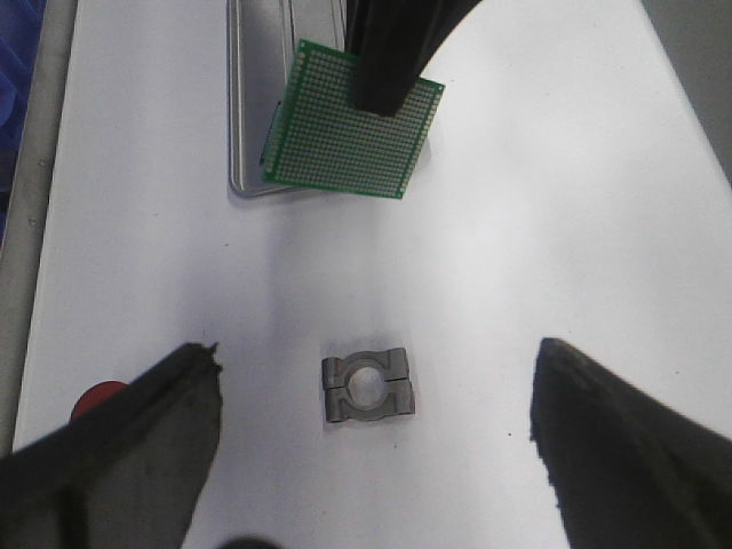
depth reading for the spot at pixel (x=254, y=270): 39.4 cm
the spot at pixel (x=454, y=169) ↔ the spot at pixel (x=254, y=270) distance: 15.8 cm
depth to the spot at pixel (x=150, y=320): 39.4 cm
measured distance the spot at pixel (x=480, y=297) to the spot at pixel (x=707, y=254): 13.4 cm
